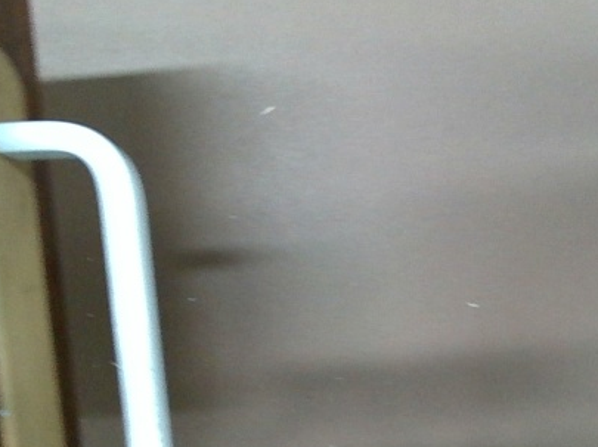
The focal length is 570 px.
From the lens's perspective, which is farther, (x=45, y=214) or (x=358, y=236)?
(x=358, y=236)

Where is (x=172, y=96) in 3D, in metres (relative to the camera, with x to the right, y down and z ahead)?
(-0.062, -0.062, 0.298)

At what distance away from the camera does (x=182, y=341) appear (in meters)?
0.29

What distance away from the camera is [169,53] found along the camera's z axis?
299mm

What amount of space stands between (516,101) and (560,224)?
0.224 ft

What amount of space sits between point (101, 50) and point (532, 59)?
21.7 cm

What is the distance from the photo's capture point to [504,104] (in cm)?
29.3

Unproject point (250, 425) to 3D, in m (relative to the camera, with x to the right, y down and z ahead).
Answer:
(-0.025, 0.105, 0.291)

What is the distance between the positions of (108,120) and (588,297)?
26.2cm

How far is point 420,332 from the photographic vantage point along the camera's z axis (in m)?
0.29

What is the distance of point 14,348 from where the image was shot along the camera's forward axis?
15.2cm

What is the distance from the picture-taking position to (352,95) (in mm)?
296

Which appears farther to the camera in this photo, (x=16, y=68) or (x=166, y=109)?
(x=166, y=109)

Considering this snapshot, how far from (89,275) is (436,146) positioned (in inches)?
7.37

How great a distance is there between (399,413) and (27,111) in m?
0.22

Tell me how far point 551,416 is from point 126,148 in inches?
10.26

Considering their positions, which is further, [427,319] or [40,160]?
[427,319]

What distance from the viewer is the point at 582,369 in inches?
11.26

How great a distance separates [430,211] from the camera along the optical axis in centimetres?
29.2

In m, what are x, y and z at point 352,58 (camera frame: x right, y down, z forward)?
(0.028, -0.083, 0.296)

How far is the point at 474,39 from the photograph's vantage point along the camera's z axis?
29.4cm
